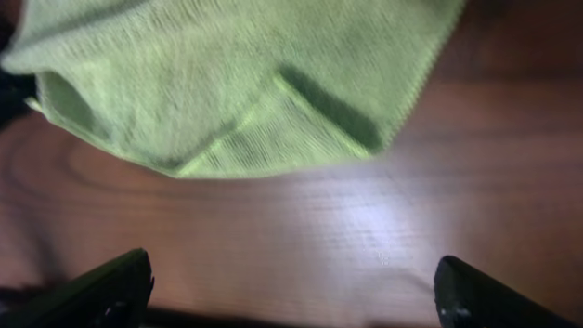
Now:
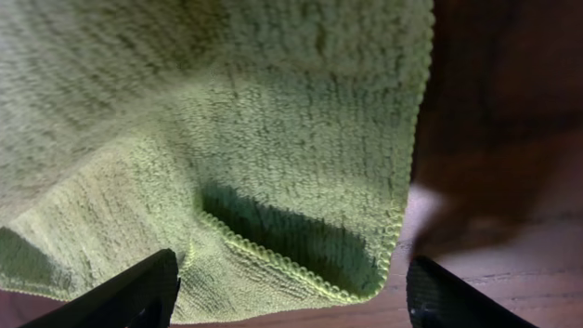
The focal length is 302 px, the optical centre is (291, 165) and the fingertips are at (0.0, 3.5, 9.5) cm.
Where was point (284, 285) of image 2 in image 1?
[323, 138]
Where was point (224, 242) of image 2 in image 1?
[292, 102]
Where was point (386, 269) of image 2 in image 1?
[389, 142]
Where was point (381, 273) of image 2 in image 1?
[385, 143]
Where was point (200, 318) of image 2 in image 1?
[234, 170]
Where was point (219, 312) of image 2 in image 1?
[252, 167]
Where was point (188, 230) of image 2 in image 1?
[251, 104]
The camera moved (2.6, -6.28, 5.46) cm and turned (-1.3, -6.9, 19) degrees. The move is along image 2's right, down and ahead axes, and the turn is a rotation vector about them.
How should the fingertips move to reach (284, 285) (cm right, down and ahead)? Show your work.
Match in image 1: (323, 138)
Lens distortion: small
With the camera's turn undone = (323, 138) rotated by (1.3, 6.9, -19) degrees = (348, 115)
Shift in y = 115 - 285 = -170 px
Pixels from centre = 115 - 165 = -50 px
Depth = (focal length * move down - pixels from centre * move ahead) / shift = (302 * (-6.28) - (-50) * 5.46) / (-170) = (-1896.56 - (-273)) / (-170) = -1623.56 / (-170) = 9.6 cm
Right of the camera = (x - centre x) * depth / focal length = (284 - 291) * 9.6 / 302 = -0.2 cm
Down from the camera = (y - centre y) * depth / focal length = (285 - 165) * 9.6 / 302 = 3.8 cm
Offset = (right, down, depth) - fingertips = (-0.2, 3.8, 9.6) - (0.0, 3.5, 9.5) = (-0.2, 0.3, 0.1) cm
If I closed now, would that point be between the fingertips? yes
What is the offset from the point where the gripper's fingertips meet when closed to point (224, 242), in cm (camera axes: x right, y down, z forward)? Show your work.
Match in image 1: (292, 102)
Lens distortion: small
With the camera's turn undone = (292, 102) rotated by (1.3, 6.9, -19) degrees = (306, 92)
Shift in y = 92 - 242 = -150 px
Pixels from centre = 92 - 165 = -73 px
Depth = (focal length * move down - pixels from centre * move ahead) / shift = (302 * (-6.28) - (-73) * 5.46) / (-150) = (-1896.56 - (-398.58)) / (-150) = -1497.98 / (-150) = 10.0 cm
Right of the camera = (x - centre x) * depth / focal length = (224 - 291) * 10.0 / 302 = -2.2 cm
Down from the camera = (y - centre y) * depth / focal length = (242 - 165) * 10.0 / 302 = 2.5 cm
Offset = (right, down, depth) - fingertips = (-2.2, 2.5, 10.0) - (0.0, 3.5, 9.5) = (-2.2, -1.0, 0.5) cm
If I closed now, would that point be between the fingertips? maybe
